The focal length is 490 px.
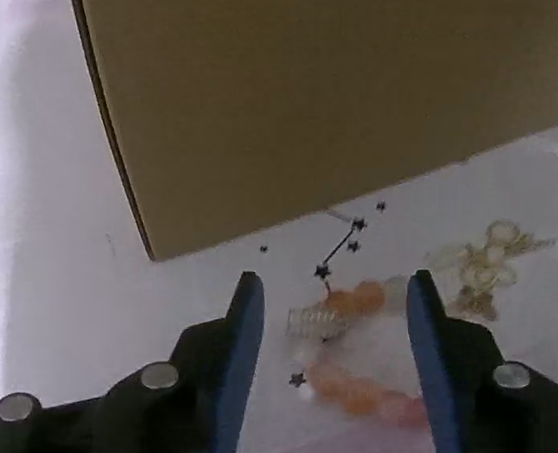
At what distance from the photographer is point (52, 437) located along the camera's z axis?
0.233 feet

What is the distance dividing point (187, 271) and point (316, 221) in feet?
0.16

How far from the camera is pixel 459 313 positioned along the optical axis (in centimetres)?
15.1

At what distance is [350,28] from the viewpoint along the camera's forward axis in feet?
0.39

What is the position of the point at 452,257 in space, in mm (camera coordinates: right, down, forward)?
(61, 12, 165)

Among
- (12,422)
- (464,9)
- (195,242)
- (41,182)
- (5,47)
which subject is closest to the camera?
(12,422)

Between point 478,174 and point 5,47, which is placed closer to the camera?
point 478,174

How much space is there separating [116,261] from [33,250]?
0.116 feet

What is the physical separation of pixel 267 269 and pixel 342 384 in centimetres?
4.7

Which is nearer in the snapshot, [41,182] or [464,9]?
[464,9]

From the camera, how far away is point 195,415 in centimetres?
7.7

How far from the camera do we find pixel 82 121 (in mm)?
212

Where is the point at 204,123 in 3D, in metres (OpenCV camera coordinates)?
(-0.020, -0.027, 0.126)

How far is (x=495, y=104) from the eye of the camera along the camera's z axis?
17.0 centimetres

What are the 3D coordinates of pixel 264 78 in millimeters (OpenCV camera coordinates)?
(-4, -38, 121)

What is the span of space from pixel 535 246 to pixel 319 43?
0.369ft

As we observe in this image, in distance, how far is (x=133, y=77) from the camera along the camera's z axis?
107mm

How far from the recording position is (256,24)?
4.22 inches

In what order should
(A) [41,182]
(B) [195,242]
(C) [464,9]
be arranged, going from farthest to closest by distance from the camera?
(A) [41,182] → (B) [195,242] → (C) [464,9]

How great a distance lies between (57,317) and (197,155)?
0.07 metres

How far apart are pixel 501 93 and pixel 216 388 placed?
5.91 inches

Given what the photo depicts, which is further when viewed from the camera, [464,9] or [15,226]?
[15,226]

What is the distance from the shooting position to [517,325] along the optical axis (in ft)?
0.48
